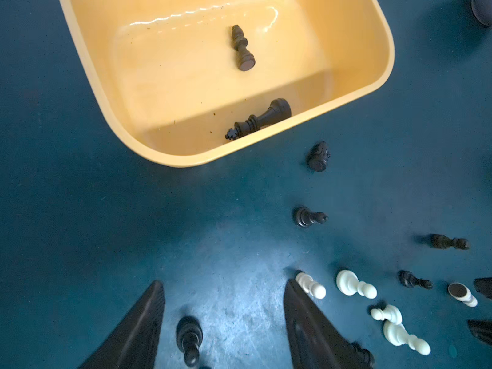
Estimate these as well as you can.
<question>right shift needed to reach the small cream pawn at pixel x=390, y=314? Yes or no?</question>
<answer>Yes.</answer>
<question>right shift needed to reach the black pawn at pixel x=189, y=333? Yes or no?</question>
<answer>No.</answer>
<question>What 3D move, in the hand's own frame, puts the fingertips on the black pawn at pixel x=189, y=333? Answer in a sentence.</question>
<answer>The TCP reaches the black pawn at pixel x=189, y=333 after a tool-frame translation of 2.6cm left, 8.3cm down and 3.0cm forward.</answer>
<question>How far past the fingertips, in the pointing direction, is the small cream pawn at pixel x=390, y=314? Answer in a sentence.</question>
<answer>Along the tool axis, the small cream pawn at pixel x=390, y=314 sits beyond the tool tip by 6.1cm.</answer>
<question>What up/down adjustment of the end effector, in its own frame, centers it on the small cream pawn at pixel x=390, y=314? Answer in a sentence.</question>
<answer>The TCP, moving up or down in the gripper frame to center on the small cream pawn at pixel x=390, y=314, needs to go 11.1cm down.</answer>
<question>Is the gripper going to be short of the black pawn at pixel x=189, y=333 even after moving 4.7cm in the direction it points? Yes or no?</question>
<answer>No.</answer>
